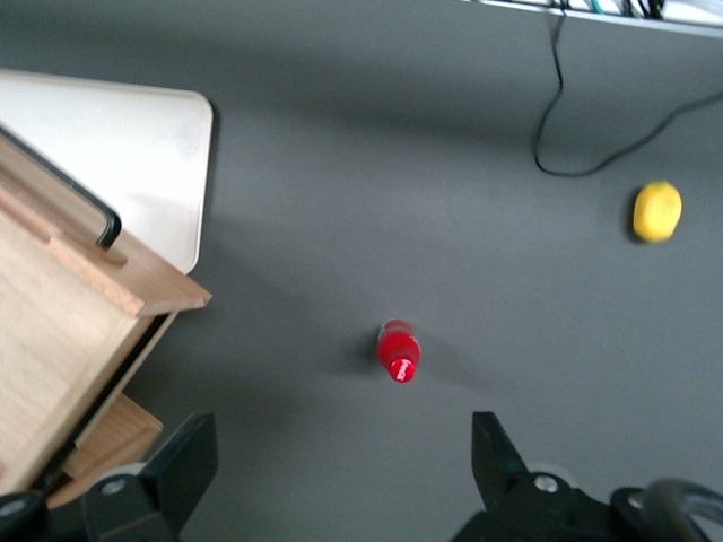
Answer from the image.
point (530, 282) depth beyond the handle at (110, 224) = 259 mm
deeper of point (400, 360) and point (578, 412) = point (578, 412)
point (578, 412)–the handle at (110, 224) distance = 653 mm
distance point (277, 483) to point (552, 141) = 652 mm
